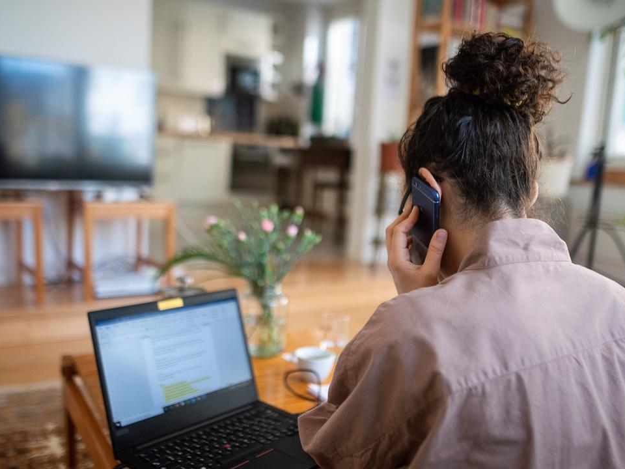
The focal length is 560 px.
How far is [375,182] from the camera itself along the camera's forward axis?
14.2ft

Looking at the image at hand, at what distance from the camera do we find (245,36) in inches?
267

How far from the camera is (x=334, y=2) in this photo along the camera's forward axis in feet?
20.8

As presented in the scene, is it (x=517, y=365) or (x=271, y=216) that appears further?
(x=271, y=216)

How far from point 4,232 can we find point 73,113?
0.78 m

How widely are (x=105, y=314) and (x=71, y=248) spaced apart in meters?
2.52

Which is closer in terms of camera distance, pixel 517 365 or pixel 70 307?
pixel 517 365

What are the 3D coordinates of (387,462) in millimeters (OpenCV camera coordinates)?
(82, 249, 612)

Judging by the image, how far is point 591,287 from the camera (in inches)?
27.2

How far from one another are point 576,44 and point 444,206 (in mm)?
4107

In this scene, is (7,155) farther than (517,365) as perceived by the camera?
Yes

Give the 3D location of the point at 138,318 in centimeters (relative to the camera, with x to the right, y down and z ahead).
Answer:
(-31, 15, 100)

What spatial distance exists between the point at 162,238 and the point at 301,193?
1945 mm

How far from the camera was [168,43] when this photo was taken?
6373 millimetres

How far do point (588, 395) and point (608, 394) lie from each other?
41mm

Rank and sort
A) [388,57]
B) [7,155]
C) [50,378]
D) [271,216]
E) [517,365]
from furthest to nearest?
[388,57], [7,155], [50,378], [271,216], [517,365]

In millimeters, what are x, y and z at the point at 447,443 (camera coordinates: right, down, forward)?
(136, 210, 565)

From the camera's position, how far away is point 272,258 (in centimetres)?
148

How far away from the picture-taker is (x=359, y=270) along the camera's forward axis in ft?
12.9

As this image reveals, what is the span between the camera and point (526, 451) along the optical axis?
0.59 meters

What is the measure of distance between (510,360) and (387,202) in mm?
3708

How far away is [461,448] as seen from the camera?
0.57m

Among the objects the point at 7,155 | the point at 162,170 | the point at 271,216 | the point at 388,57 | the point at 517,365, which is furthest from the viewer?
the point at 162,170
